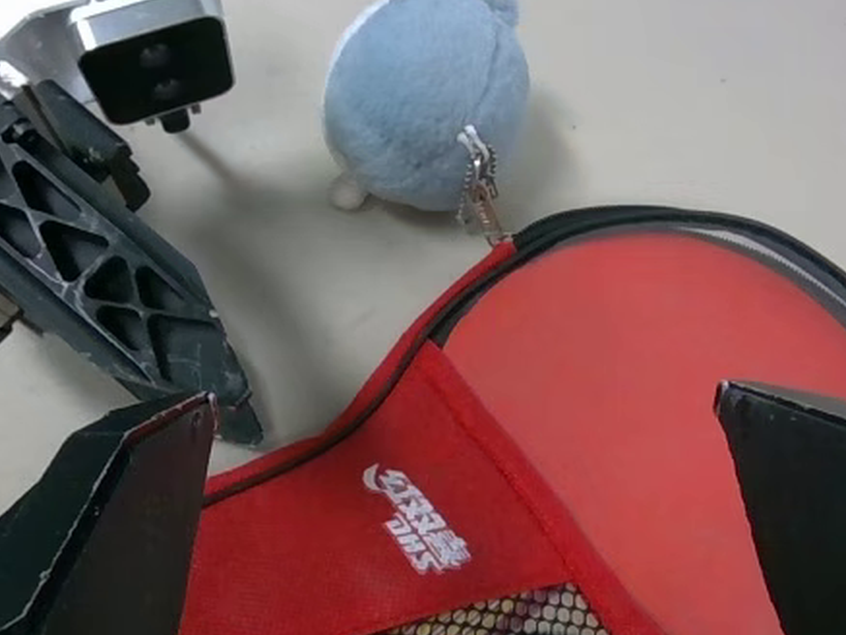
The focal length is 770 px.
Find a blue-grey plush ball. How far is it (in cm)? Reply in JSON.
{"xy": [423, 88], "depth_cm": 24.5}
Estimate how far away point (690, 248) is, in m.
0.277
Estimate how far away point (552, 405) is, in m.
0.241
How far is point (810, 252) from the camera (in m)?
0.276
